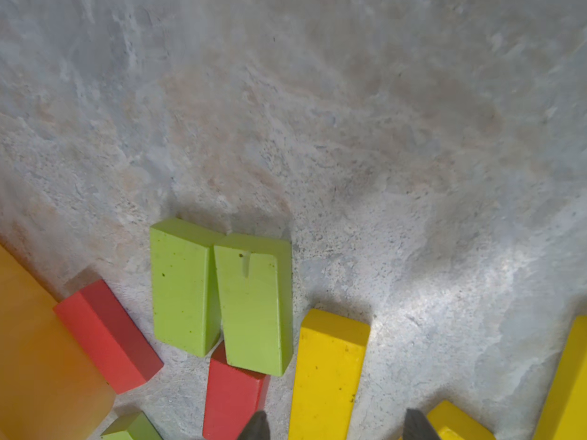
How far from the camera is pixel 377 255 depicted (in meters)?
0.128

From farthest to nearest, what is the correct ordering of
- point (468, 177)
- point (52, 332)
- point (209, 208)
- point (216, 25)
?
point (52, 332) > point (209, 208) > point (216, 25) > point (468, 177)

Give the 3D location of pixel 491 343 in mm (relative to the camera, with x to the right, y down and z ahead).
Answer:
(83, 49, 120)

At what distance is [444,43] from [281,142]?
0.067 meters

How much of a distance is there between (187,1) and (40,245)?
0.530 ft

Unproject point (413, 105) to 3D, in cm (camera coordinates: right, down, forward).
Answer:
(4.2, -3.7, 10.7)

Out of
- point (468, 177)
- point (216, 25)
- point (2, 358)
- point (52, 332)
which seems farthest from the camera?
point (52, 332)

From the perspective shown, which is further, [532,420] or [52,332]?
[52,332]

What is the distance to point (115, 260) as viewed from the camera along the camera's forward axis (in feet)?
0.622

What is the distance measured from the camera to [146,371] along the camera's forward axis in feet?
0.635

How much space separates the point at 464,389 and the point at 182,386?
16.4 cm

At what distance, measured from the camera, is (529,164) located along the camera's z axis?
0.097 m

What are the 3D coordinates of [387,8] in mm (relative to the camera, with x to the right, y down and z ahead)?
(31, -64, 103)

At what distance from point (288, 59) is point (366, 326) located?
10.7cm

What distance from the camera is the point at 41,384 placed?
0.179 m

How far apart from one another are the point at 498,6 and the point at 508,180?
0.050 m

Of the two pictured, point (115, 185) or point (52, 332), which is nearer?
point (115, 185)

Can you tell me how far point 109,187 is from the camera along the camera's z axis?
17.4 centimetres

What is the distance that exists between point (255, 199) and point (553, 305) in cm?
12.7

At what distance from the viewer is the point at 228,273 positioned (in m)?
0.142

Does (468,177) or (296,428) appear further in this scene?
(296,428)

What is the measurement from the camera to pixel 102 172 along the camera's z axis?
0.566 ft

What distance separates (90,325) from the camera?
19.1cm
